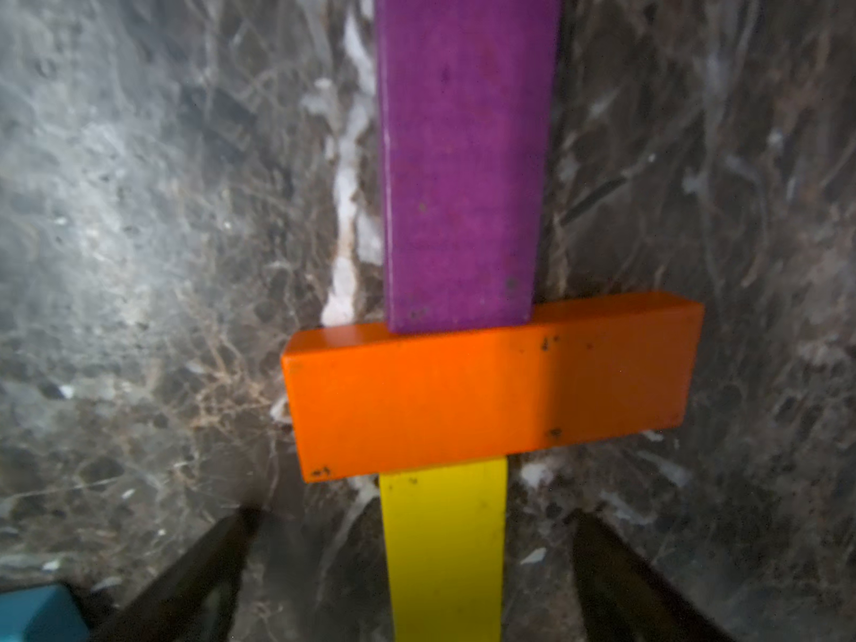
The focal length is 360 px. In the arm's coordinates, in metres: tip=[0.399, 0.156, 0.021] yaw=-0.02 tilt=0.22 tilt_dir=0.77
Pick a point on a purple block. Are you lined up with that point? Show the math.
Purple block: pixel (461, 167)
Where the gripper would land: (403, 535)
Offset right in the image ≈ 0.007 m
Offset up in the image ≈ 0.083 m
Image right, in the arm's axes = (cos(yaw), sin(yaw)) = (cos(-0.02), sin(-0.02)) = (1.000, -0.020)
Image up, in the arm's axes = (-sin(yaw), cos(yaw)) = (0.020, 1.000)
Move = offset right · image right + offset up · image up = 0.007 · (1.000, -0.020) + 0.083 · (0.020, 1.000) = (0.009, 0.083) m
Goal = tip + move = (0.399, 0.156) + (0.009, 0.083) = (0.408, 0.239) m
Length of the move = √(0.009² + 0.083²) = 0.083 m
Lined up (within 0.02 m)? 0.083 ≥ 0.02, so no
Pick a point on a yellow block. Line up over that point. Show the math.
Yellow block: pixel (442, 549)
Where the gripper would land: (403, 535)
Offset right in the image ≈ 0.008 m
Offset up in the image ≈ 0.002 m
Image right, in the arm's axes = (cos(yaw), sin(yaw)) = (cos(-0.02), sin(-0.02)) = (1.000, -0.020)
Image up, in the arm's axes = (-sin(yaw), cos(yaw)) = (0.020, 1.000)
Move = offset right · image right + offset up · image up = 0.008 · (1.000, -0.020) + 0.002 · (0.020, 1.000) = (0.008, 0.002) m
Goal = tip + move = (0.399, 0.156) + (0.008, 0.002) = (0.407, 0.158) m
Length of the move = √(0.008² + 0.002²) = 0.008 m
Lined up already (within 0.02 m)? 0.008 < 0.02, so yes
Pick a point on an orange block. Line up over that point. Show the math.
Orange block: pixel (493, 383)
Where the gripper would land: (403, 535)
Offset right in the image ≈ 0.017 m
Offset up in the image ≈ 0.043 m
Image right, in the arm's axes = (cos(yaw), sin(yaw)) = (cos(-0.02), sin(-0.02)) = (1.000, -0.020)
Image up, in the arm's axes = (-sin(yaw), cos(yaw)) = (0.020, 1.000)
Move = offset right · image right + offset up · image up = 0.017 · (1.000, -0.020) + 0.043 · (0.020, 1.000) = (0.018, 0.043) m
Goal = tip + move = (0.399, 0.156) + (0.018, 0.043) = (0.417, 0.199) m
Length of the move = √(0.018² + 0.043²) = 0.047 m
Lined up already (within 0.02 m)? 0.047 ≥ 0.02, so no
